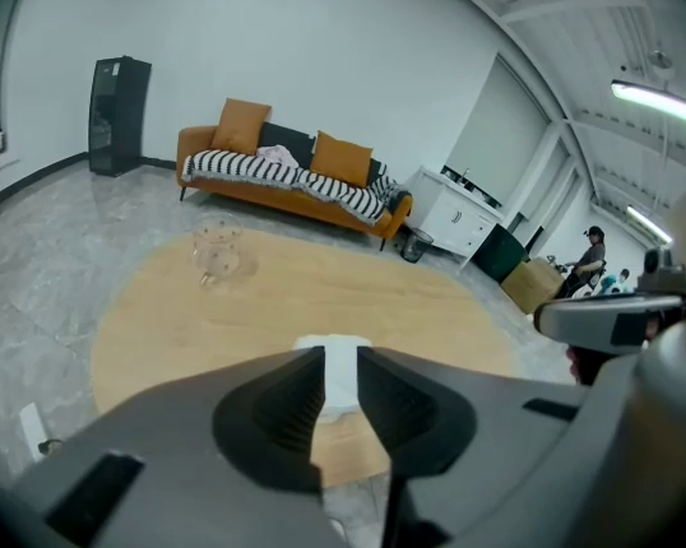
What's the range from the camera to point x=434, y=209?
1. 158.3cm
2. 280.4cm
1. 158.3cm

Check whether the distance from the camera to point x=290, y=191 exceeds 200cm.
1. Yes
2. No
2. No

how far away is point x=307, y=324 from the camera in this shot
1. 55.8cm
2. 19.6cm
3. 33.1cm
3. 33.1cm

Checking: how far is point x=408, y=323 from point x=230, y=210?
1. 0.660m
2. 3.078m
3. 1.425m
3. 1.425m

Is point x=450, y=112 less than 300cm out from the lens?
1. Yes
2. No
1. Yes

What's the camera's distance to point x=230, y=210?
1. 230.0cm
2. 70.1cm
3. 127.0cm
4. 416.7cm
3. 127.0cm

